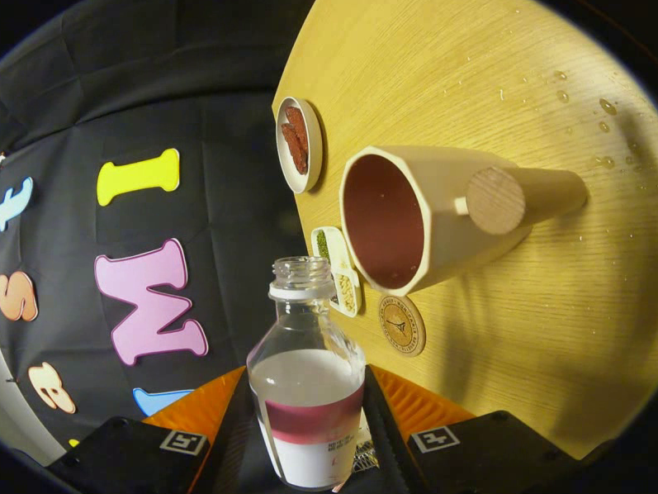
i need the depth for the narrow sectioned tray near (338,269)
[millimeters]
Approx. 451 millimeters.
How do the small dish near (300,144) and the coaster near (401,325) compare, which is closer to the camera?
The coaster.
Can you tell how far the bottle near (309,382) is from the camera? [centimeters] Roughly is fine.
Approx. 10 centimeters.
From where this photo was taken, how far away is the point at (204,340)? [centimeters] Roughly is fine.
Approx. 60 centimeters.
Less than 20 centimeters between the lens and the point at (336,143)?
No.
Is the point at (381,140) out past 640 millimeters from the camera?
No.
